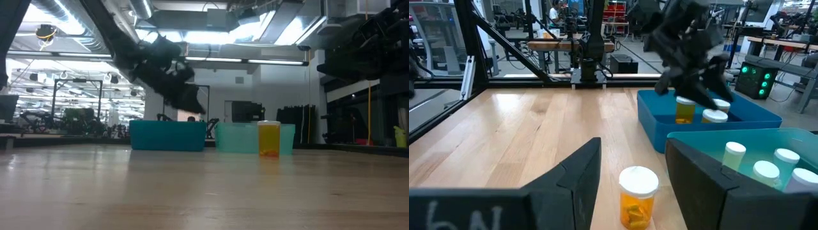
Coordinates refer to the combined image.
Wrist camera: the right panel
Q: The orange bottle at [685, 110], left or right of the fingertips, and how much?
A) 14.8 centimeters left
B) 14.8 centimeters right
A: B) 14.8 centimeters right
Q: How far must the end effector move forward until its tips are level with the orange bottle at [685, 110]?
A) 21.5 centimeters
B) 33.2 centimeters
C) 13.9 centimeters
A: B) 33.2 centimeters
